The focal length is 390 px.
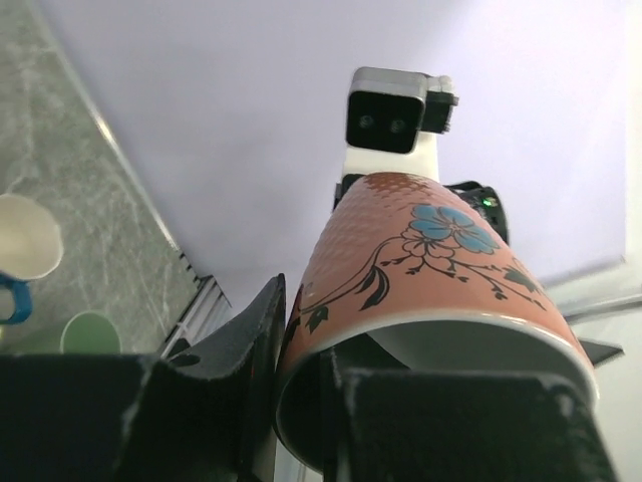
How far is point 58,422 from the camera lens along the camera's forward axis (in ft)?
0.103

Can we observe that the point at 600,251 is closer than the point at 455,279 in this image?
No

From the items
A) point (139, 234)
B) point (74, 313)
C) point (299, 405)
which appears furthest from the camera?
point (139, 234)

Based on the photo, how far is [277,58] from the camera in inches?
26.21

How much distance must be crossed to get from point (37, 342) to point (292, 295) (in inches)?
21.23

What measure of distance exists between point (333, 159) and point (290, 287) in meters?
0.306

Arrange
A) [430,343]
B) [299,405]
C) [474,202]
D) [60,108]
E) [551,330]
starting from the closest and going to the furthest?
[551,330] < [299,405] < [430,343] < [474,202] < [60,108]

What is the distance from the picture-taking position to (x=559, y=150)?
709 mm

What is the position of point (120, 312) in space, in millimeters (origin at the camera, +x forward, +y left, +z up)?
(602, 307, -107)

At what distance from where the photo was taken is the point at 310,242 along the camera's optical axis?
0.821 m

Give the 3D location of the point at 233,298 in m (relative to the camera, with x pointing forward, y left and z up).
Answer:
(0.907, 0.199, -0.127)

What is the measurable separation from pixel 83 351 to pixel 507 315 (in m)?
0.495

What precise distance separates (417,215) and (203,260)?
2.618 feet

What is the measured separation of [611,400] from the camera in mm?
941

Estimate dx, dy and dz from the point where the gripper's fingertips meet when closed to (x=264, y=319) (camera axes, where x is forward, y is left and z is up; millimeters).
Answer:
(-46, 9, -2)

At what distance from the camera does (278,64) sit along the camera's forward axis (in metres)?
0.670

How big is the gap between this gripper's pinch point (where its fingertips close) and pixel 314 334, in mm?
59

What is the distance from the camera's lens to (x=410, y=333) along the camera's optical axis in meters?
0.149

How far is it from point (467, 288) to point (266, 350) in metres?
0.047

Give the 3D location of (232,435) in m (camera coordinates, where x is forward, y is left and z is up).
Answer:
(0.061, 0.014, -0.030)

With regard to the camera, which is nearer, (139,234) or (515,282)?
(515,282)

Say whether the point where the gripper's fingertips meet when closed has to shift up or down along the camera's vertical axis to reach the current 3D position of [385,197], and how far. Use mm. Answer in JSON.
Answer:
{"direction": "up", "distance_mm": 34}

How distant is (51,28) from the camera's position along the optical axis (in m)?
0.671

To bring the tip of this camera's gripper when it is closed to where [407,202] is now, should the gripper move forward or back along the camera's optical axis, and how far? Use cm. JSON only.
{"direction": "back", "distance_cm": 2.1}

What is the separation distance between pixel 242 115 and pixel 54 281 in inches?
15.95

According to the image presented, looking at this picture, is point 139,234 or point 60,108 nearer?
point 60,108

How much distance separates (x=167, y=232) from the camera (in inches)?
30.54
